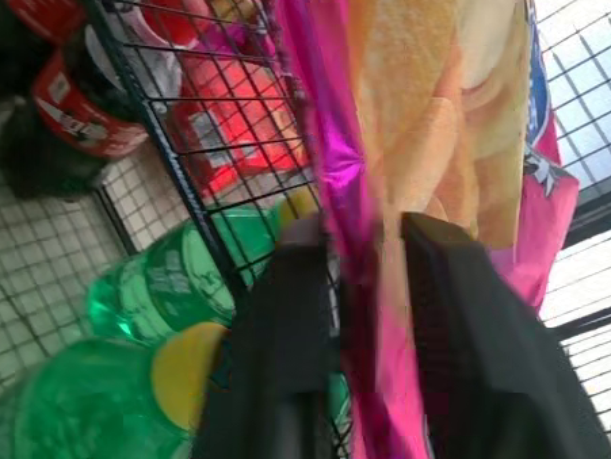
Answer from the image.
Along the camera's viewing axis, the shiny magenta-pink crisp bag at [427, 132] is 115 mm out.
As far as I can tell, the point at [117, 133] is 279 mm from the camera.
Relative to the camera, the point at [26, 312] sits at a depth of 298 mm.
In camera coordinates, the point at [409, 141] has a depth of 112 mm.
The point at [404, 179] sits 108 mm from the camera.
In camera coordinates, the point at [272, 276] has a depth of 76 mm.
Measured in 3D, the distance from the point at [272, 276] to the shiny magenta-pink crisp bag at [427, 132] is 57 mm.
Between the point at [121, 299] and the point at [480, 126], the one more in the foreground is the point at [480, 126].
